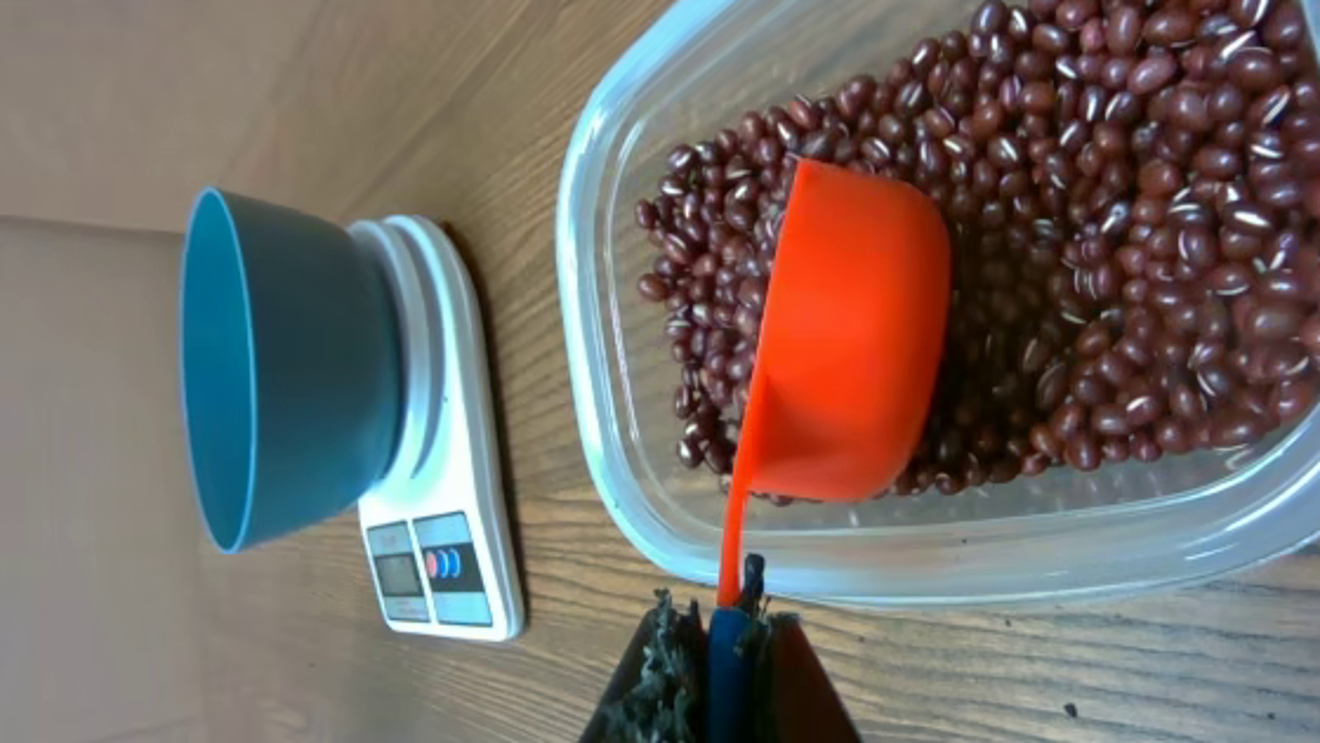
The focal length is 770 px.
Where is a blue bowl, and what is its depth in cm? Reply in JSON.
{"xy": [288, 312], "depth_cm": 30.1}
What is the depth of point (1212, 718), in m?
0.15
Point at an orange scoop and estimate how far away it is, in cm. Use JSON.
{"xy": [859, 288], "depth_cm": 12.3}
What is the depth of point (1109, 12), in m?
0.14
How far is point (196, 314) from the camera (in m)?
0.40
